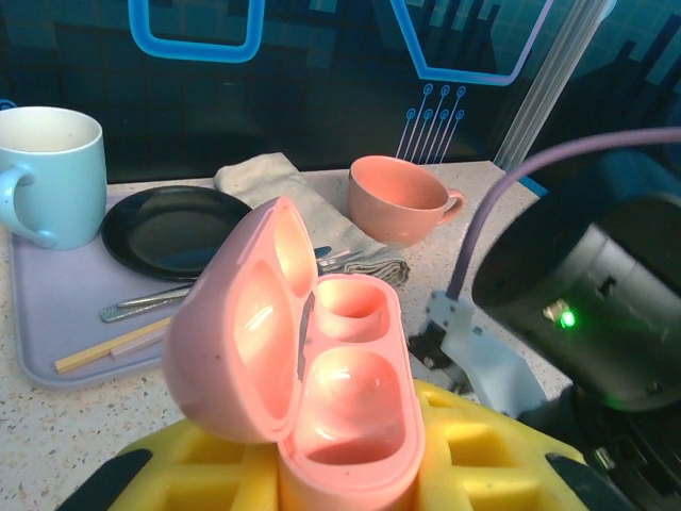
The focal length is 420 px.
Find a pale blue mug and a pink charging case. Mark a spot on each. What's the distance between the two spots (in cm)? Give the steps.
Pale blue mug: pixel (53, 164), depth ≈ 31.0 cm
Pink charging case: pixel (289, 357), depth ≈ 6.9 cm
Offset across the image ≈ 22.5 cm
Depth offset = 31.0 - 6.9 = 24.1 cm
Total distance = sqrt(offset across the image^2 + depth offset^2) = sqrt(22.5^2 + 24.1^2) = 33.0 cm
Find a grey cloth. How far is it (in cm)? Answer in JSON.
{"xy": [259, 180], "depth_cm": 49.3}
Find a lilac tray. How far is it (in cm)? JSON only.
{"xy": [62, 290], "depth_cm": 34.0}
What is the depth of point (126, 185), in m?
0.473
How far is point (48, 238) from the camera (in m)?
0.351
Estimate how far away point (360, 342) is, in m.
0.081
